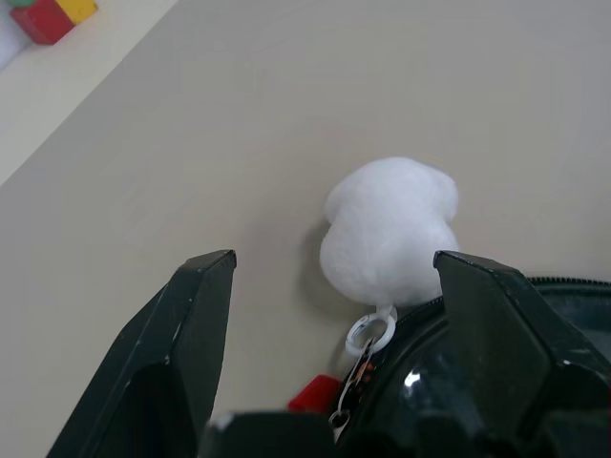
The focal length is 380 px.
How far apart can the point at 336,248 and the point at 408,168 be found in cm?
4.4

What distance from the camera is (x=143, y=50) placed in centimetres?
40.5

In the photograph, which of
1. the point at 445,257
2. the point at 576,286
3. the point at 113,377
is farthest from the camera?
the point at 576,286

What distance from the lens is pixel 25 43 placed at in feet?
1.598

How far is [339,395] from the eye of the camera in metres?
0.138

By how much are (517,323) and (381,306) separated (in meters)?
0.083

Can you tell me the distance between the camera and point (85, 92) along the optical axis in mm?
388

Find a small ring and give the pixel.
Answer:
(371, 334)

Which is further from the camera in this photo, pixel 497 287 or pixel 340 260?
pixel 340 260

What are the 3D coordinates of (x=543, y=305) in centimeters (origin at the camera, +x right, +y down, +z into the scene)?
(4.3, 1.4, 6.8)

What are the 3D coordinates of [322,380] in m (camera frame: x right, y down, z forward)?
(0.006, 0.059, 0.147)

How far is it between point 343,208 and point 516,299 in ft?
0.301

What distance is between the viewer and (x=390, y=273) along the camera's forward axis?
140mm

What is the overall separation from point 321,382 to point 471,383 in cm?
7.6

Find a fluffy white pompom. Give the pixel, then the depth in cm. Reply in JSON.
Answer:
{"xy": [390, 230], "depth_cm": 14.0}

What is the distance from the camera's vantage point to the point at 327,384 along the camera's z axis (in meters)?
0.146

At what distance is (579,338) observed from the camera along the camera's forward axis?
0.202ft

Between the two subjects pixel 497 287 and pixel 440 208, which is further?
pixel 440 208

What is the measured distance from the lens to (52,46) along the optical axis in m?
0.490
